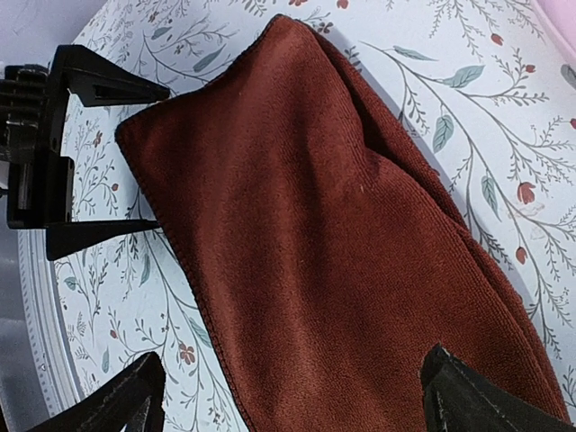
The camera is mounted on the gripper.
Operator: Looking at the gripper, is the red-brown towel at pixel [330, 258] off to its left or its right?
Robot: right
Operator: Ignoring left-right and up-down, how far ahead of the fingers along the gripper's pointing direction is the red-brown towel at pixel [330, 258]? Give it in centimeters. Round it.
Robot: 6
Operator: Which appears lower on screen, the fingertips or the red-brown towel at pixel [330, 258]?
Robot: the fingertips
